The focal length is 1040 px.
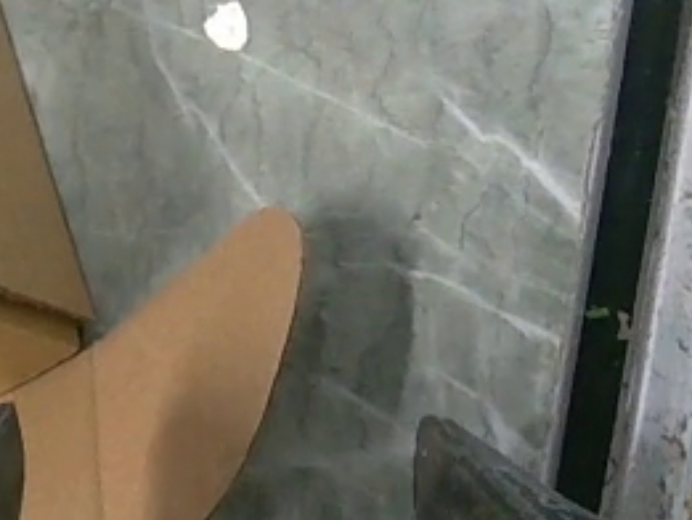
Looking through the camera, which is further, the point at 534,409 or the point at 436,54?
the point at 436,54

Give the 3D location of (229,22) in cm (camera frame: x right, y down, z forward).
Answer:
(-2.3, -4.6, 20.4)

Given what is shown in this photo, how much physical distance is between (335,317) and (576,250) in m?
0.042

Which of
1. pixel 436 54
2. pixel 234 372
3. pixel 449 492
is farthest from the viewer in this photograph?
pixel 436 54

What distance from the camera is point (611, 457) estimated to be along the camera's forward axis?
0.166 m

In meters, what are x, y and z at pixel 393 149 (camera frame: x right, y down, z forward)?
(0.008, -0.019, 0.188)

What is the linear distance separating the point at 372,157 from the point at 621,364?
55 millimetres

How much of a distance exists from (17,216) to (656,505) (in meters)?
0.117

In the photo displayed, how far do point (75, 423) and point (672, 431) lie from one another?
99 mm

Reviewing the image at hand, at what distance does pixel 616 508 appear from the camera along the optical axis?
0.538 ft

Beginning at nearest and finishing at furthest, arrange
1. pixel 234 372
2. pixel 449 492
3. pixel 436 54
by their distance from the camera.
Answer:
1. pixel 449 492
2. pixel 234 372
3. pixel 436 54

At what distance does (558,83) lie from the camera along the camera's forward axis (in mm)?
182

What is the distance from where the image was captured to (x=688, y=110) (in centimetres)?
17.5

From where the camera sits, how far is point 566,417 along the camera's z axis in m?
0.171

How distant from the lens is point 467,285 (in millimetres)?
178

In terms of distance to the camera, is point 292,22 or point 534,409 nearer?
point 534,409

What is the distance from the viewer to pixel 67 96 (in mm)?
211

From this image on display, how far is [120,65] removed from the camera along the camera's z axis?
20.9 cm

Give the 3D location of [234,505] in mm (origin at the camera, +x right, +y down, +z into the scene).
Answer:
(-20, 43, 179)

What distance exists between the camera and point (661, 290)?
0.168 metres

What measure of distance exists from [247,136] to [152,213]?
2.4 centimetres

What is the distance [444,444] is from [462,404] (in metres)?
0.039
